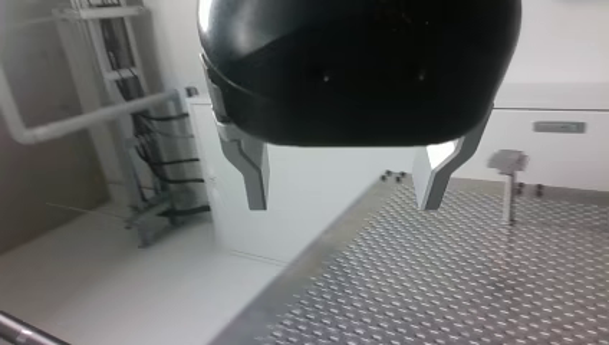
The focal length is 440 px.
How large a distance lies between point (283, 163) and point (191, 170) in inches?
29.32

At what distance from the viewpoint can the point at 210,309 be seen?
1.642 m

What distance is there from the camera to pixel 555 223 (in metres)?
0.639

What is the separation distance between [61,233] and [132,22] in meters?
1.216

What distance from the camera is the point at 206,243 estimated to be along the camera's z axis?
210.1 cm

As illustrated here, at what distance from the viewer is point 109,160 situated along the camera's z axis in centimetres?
251.9

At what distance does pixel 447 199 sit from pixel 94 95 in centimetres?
208.6

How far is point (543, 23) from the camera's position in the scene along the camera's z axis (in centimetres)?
124.4

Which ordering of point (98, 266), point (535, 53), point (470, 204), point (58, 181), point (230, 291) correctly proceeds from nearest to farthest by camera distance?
point (470, 204) → point (535, 53) → point (230, 291) → point (98, 266) → point (58, 181)

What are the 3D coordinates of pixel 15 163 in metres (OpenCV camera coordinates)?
(-1.503, -0.118, 2.233)

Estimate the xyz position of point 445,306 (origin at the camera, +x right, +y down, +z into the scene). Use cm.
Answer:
(15.3, 13.5, 49.0)

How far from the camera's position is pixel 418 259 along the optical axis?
585mm

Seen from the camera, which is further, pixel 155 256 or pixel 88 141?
pixel 88 141

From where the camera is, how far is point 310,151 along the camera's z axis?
153.6cm

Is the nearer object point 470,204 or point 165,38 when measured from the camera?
point 470,204

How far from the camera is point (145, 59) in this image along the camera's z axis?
2067 millimetres

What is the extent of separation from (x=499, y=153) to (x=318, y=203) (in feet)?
3.457

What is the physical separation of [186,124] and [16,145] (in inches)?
35.89

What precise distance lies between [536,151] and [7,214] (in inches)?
95.15

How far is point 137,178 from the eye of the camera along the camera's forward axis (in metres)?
2.105

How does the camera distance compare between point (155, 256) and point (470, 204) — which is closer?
point (470, 204)

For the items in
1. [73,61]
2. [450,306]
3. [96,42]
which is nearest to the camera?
[450,306]

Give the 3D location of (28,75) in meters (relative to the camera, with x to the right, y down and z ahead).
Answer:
(-1.356, -0.533, 2.107)
